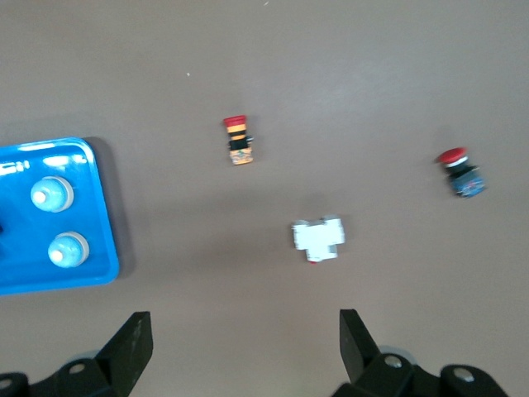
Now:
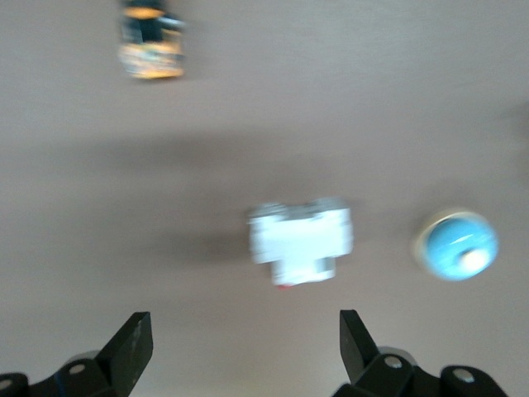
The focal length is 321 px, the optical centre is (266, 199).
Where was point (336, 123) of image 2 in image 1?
[331, 176]
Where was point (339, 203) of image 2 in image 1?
[336, 216]
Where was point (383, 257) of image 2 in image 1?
[366, 246]
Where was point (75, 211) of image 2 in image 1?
[199, 231]
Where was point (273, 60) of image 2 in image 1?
[296, 150]
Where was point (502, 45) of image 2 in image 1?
[408, 132]
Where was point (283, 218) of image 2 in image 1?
[307, 225]
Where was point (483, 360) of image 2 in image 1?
[441, 310]
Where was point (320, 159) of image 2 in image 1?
[324, 195]
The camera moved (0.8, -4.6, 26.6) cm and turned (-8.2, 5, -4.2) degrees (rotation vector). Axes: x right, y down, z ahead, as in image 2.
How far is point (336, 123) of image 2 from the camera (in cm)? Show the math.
Same point in image 1: (331, 176)
Lens distortion: small
Corrected for the turn = (331, 176) rotated by (8.2, -5, 4.2) degrees = (306, 134)
Parallax in x = 306 − 336 = -30 px
Pixels from centre = 306 − 266 = 40 px
Depth = (focal length × move right − pixels from centre × move ahead) ÷ parallax = (321 × 0.8 − 40 × 26.6) ÷ (-30) = (256.8 − 1064) ÷ (-30) = -807.2 ÷ (-30) = 26.9 cm
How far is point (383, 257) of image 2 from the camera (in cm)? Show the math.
Same point in image 1: (366, 246)
Lens distortion: small
Corrected for the turn = (366, 246) rotated by (8.2, -5, 4.2) degrees = (333, 205)
Parallax in y = 205 − 257 = -52 px
Pixels from centre = 205 − 199 = 6 px
Depth = (focal length × move down − pixels from centre × move ahead) ÷ parallax = (321 × (-4.6) − 6 × 26.6) ÷ (-52) = (-1476.6 − 159.6) ÷ (-52) = -1636.2 ÷ (-52) = 31.5 cm
